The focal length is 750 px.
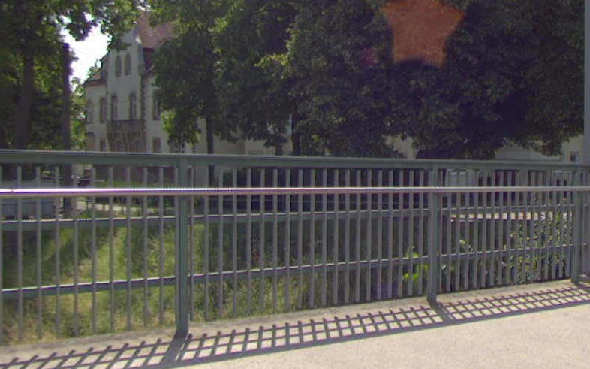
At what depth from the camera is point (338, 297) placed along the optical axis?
56.1ft

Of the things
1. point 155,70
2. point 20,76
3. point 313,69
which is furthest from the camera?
point 20,76

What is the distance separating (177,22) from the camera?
35.3 metres

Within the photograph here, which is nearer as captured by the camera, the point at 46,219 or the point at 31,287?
the point at 31,287

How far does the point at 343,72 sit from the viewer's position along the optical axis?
1835 centimetres

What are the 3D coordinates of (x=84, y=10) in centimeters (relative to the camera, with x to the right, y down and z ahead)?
(-850, -683, 3134)

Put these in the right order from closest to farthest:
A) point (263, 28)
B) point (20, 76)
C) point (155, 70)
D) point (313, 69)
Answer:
point (313, 69) → point (263, 28) → point (155, 70) → point (20, 76)

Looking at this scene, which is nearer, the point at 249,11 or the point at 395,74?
the point at 395,74

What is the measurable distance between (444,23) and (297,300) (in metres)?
7.63

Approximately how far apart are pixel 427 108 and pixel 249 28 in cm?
1119

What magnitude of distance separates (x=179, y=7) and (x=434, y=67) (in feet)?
55.7

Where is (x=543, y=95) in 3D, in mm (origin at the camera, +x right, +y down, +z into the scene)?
(6437, -2216, 18747)

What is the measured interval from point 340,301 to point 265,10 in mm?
17552

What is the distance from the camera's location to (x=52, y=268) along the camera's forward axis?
94.5 ft

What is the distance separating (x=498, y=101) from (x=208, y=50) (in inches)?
573

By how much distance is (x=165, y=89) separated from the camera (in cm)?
3046

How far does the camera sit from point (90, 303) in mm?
23465

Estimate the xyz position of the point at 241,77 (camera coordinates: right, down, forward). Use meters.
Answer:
(-1.78, -3.56, 25.86)

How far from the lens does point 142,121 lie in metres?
59.6

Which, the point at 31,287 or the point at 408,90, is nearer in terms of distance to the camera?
the point at 408,90

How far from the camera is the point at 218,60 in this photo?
31.3 metres

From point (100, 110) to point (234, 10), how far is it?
41.4m

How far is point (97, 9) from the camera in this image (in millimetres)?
33471
